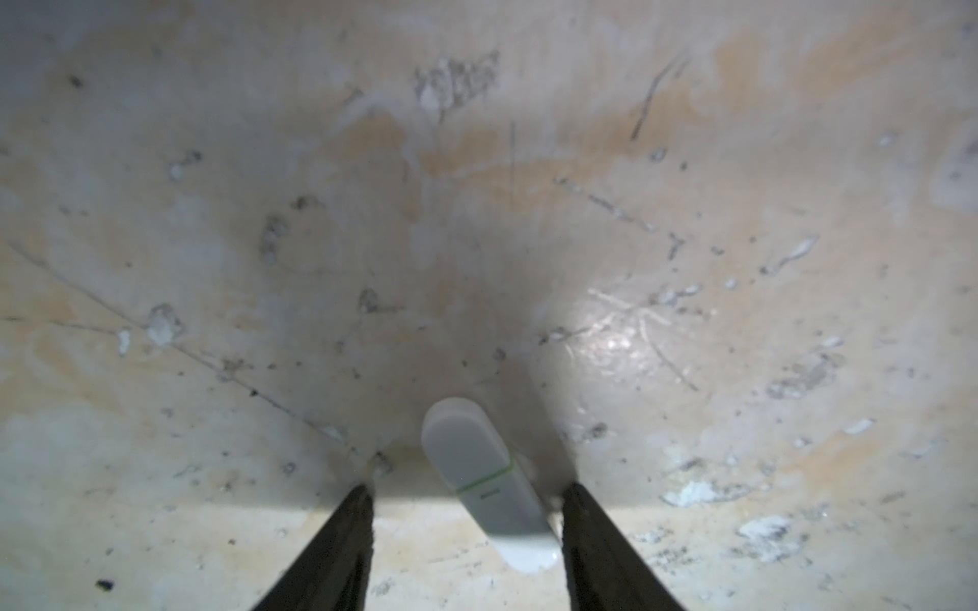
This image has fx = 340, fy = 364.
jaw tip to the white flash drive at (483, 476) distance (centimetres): 1.7
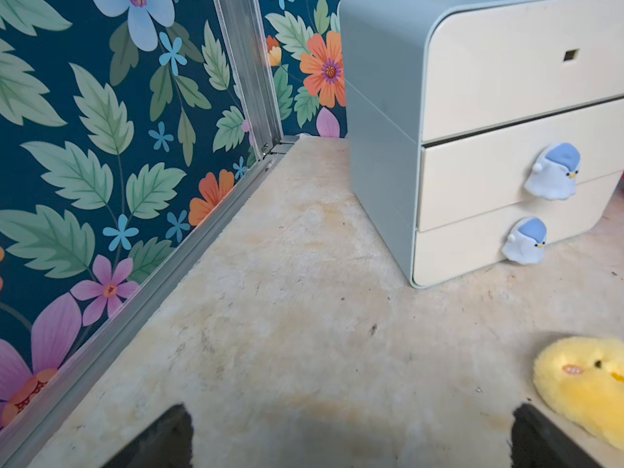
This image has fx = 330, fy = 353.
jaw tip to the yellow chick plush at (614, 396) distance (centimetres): 13.8
